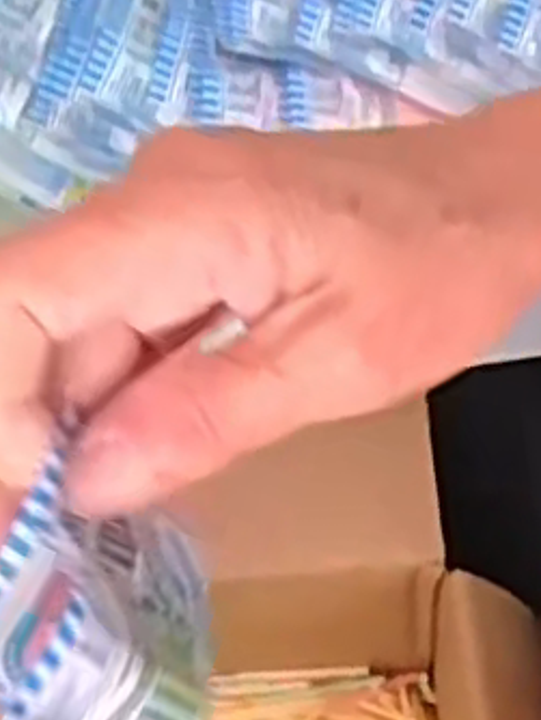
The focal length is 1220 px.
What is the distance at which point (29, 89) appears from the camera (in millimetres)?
422

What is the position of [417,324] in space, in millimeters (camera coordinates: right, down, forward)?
(28, -7, 229)

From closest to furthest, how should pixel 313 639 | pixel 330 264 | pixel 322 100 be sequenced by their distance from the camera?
pixel 330 264
pixel 322 100
pixel 313 639

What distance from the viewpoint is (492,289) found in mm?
233

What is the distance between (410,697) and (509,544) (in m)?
0.10

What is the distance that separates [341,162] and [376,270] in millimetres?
21

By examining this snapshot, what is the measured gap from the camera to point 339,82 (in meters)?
0.42

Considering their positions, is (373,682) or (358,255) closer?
(358,255)

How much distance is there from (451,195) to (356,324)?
1.22 inches

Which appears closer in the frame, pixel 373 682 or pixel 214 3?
pixel 214 3

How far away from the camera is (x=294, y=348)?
0.22 metres

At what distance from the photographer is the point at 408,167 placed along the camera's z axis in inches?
9.09

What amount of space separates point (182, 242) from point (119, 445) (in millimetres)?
40

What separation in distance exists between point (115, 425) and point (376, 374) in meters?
0.05

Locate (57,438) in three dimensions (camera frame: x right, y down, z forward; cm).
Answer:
(-3.7, 1.4, 22.0)

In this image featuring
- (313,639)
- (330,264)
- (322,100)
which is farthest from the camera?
(313,639)

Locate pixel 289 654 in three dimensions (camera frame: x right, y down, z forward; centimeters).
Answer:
(1.1, 14.5, 61.0)

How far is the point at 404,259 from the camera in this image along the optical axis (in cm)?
22.5

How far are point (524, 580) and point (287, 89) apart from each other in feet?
0.89

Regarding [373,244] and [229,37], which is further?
[229,37]

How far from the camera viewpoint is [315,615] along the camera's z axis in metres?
0.61

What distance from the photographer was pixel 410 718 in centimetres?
61.0

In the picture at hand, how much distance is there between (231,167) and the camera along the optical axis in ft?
0.71
